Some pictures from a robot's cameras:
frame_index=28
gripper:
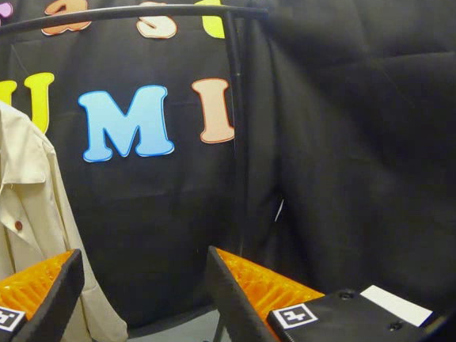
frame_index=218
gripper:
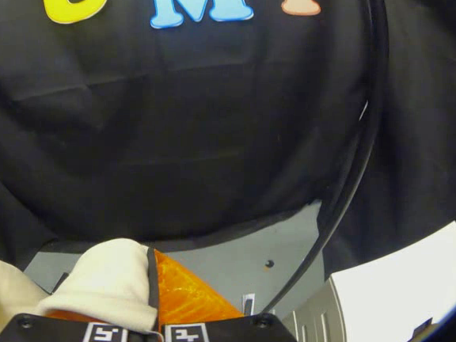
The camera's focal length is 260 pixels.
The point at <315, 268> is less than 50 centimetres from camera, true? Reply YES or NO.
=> NO
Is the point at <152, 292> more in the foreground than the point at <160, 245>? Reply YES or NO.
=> YES
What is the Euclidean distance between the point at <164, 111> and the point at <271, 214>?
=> 78 centimetres
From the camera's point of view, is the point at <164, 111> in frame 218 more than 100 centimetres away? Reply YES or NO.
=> NO
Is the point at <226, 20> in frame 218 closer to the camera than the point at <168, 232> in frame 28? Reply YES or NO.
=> YES
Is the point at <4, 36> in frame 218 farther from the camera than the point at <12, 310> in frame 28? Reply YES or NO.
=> YES
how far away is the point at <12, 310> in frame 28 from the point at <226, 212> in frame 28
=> 106 centimetres
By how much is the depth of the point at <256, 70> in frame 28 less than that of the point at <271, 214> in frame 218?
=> 22 centimetres
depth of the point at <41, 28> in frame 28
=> 20 centimetres
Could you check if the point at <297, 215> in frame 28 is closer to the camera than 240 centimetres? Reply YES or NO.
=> YES
